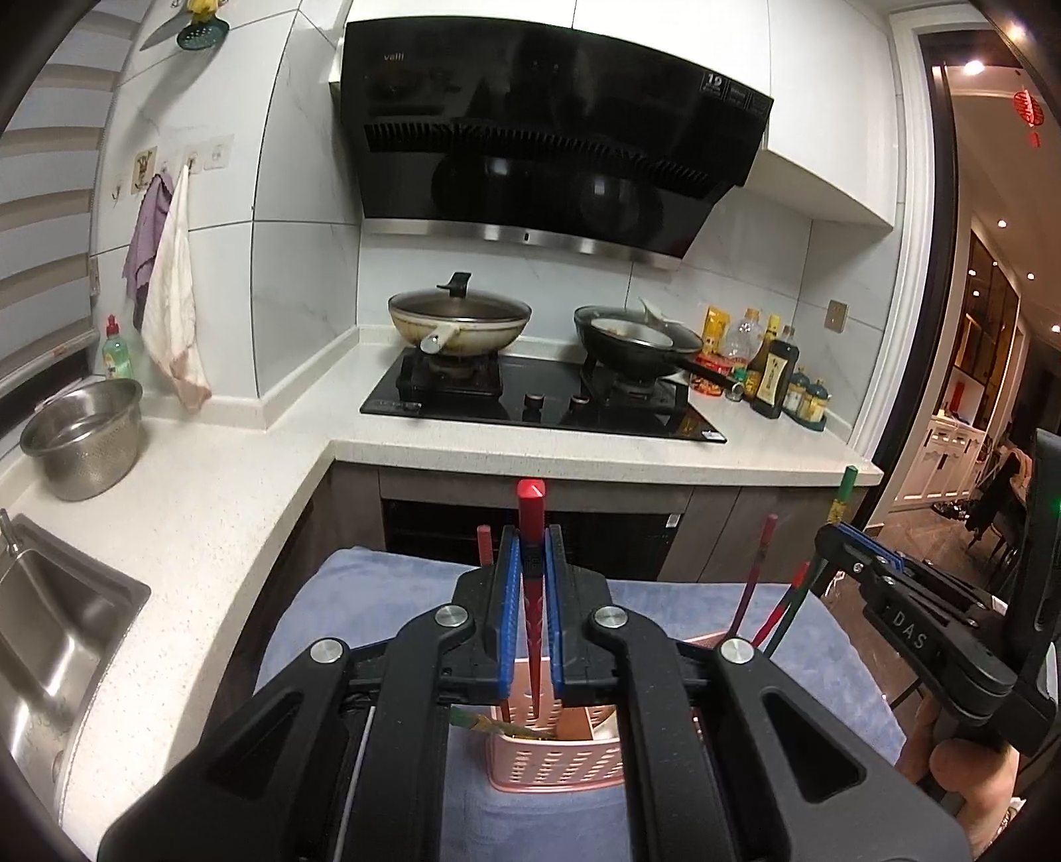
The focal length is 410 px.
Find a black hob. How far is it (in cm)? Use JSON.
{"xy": [495, 390], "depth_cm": 88.5}
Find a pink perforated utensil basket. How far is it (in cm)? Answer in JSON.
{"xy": [517, 764], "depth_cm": 20.9}
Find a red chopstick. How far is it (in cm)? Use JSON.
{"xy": [771, 519], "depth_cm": 25.1}
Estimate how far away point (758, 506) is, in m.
0.806
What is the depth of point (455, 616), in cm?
7.5
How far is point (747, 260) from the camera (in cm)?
113.0
